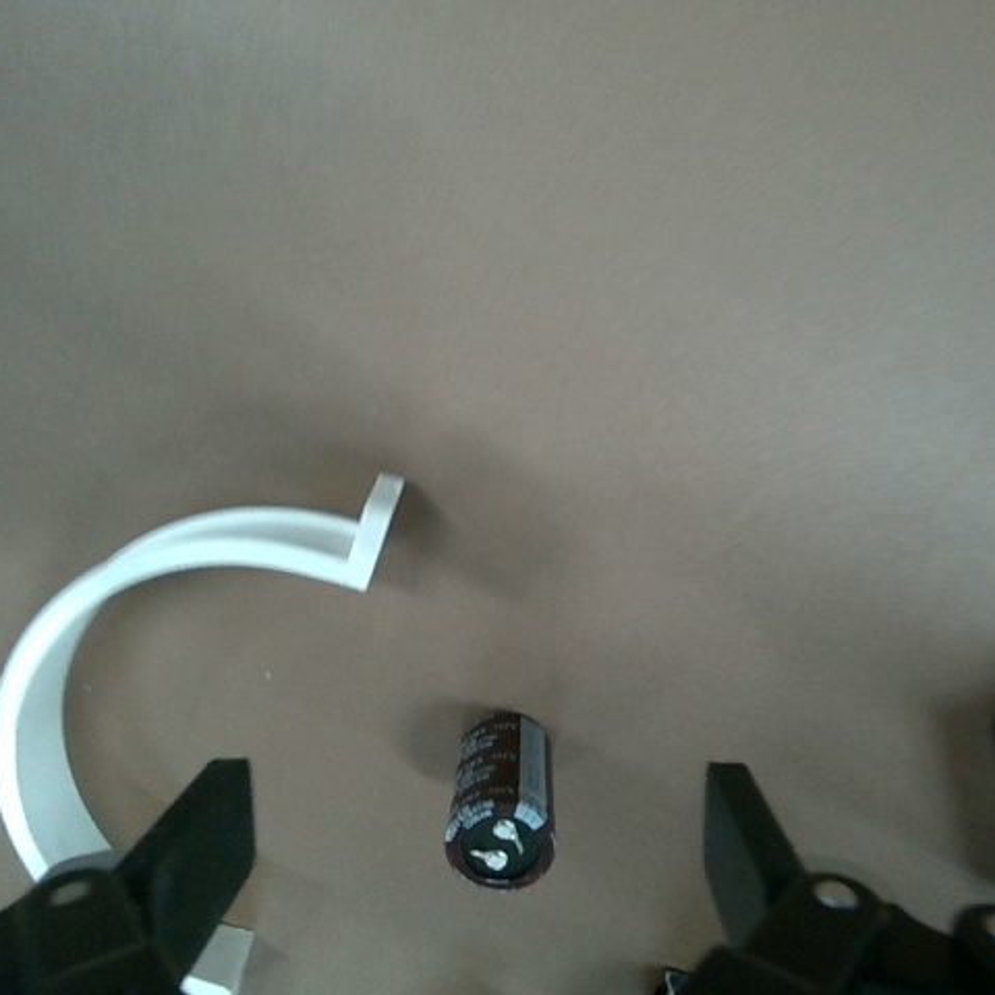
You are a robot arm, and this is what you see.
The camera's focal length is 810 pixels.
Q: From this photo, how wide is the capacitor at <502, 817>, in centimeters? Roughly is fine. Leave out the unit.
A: 3
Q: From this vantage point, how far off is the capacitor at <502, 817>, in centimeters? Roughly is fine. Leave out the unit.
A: 21
